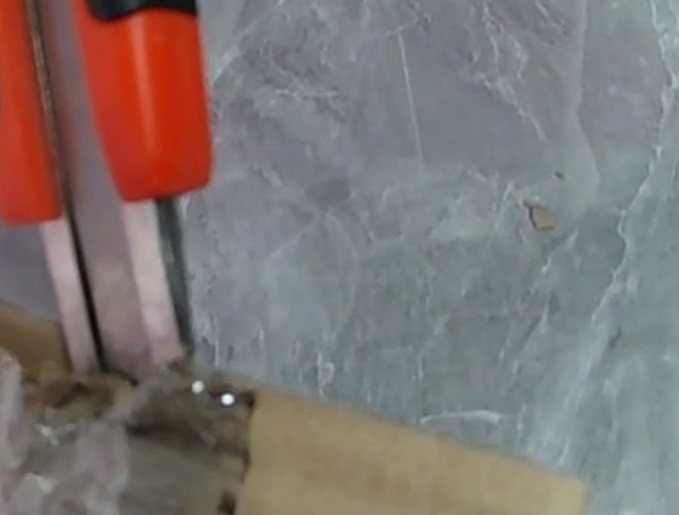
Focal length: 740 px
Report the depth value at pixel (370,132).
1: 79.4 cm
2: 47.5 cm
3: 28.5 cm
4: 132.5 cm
3
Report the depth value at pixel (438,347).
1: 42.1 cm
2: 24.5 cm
2
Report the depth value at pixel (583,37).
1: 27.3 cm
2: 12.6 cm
1
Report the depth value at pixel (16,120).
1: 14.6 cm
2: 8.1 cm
2
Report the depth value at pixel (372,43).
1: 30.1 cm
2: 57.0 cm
1
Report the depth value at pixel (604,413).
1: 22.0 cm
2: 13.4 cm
1
